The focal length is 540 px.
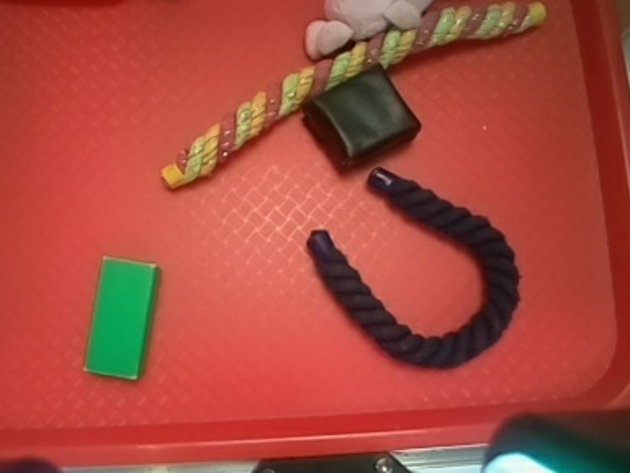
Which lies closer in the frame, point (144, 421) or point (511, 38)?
point (144, 421)

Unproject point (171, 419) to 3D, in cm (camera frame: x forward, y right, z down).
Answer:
(27.5, -7.6, 9.7)

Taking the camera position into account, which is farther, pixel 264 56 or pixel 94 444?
pixel 264 56

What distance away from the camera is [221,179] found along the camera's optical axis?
0.304m

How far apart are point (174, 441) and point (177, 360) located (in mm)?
42

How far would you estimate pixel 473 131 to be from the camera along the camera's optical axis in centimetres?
32.1

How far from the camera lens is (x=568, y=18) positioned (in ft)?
1.121

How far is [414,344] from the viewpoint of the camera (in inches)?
11.04

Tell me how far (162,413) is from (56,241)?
0.111 metres

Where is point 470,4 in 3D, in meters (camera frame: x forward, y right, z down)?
(0.338, 0.093, -0.139)

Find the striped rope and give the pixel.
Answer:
[285,99]

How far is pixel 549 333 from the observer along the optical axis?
0.299 m

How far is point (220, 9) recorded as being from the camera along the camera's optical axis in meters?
0.325

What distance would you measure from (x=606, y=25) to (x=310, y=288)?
236mm

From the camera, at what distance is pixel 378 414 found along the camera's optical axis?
0.281 metres

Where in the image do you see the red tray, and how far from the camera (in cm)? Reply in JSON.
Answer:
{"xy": [594, 149], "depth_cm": 32.5}

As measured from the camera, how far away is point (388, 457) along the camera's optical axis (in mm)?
264
